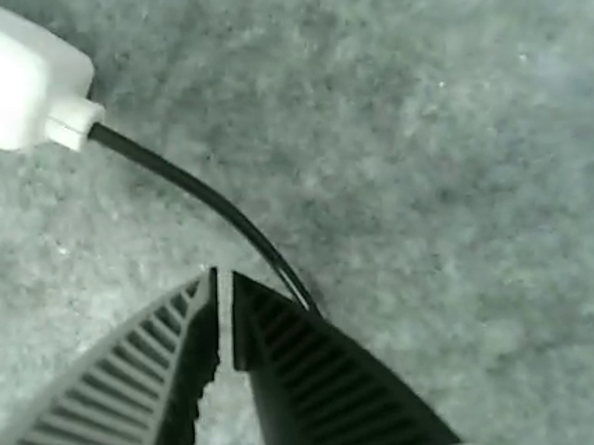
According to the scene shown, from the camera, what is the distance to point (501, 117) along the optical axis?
0.12m

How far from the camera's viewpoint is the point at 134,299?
0.14 metres

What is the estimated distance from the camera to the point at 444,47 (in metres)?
0.12

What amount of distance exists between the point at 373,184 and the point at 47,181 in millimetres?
68

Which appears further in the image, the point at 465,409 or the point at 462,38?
the point at 465,409

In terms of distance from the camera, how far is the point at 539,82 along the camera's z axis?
11.6 centimetres

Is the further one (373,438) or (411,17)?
(411,17)

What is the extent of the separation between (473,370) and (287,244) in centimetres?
4.8

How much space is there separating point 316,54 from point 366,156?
0.072 ft

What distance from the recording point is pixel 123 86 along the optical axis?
0.416ft

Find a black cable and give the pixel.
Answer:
(196, 195)

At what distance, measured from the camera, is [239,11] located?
120 mm

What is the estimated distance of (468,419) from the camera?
142 mm

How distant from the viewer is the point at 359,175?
12.6cm

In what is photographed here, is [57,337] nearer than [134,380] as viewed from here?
No

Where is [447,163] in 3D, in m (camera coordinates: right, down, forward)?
(0.029, -0.012, 0.123)

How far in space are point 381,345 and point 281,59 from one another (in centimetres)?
6.4

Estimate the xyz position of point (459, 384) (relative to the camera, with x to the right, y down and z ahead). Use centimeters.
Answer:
(3.5, 3.5, 13.9)
